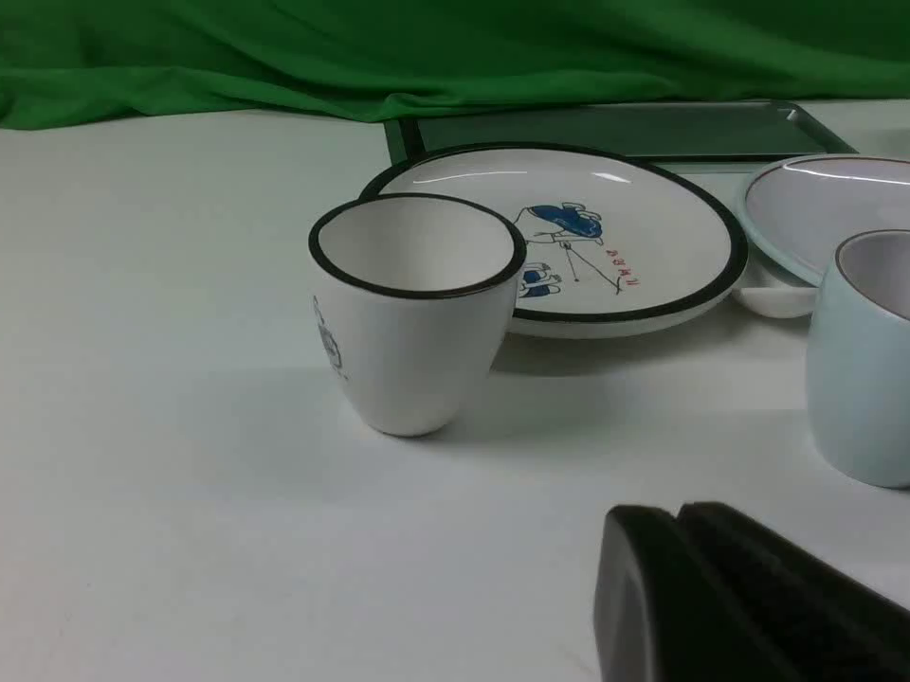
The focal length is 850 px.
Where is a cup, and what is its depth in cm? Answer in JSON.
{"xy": [878, 355], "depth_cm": 27.9}
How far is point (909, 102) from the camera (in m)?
0.619
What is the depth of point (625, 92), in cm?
60.1
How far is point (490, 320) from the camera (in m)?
0.287
